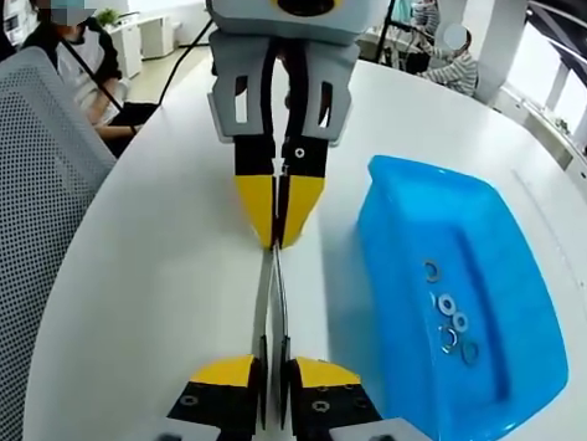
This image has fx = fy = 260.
Find the depth of the spot at pixel (93, 153). Measure in cm. 18.7 cm.
How far does the camera sit from the spot at pixel (391, 95)? Measure in cm. 43.0 cm.
Would you say the spot at pixel (112, 219) lies more than 36 cm from where the camera is? No.
Please compare the spot at pixel (150, 311) and the spot at pixel (220, 377) and say which is nearer to the camera. The spot at pixel (220, 377).
how far past the spot at pixel (442, 173) is the spot at pixel (188, 41), depth-wise
Measure in cm. 310.2 cm.
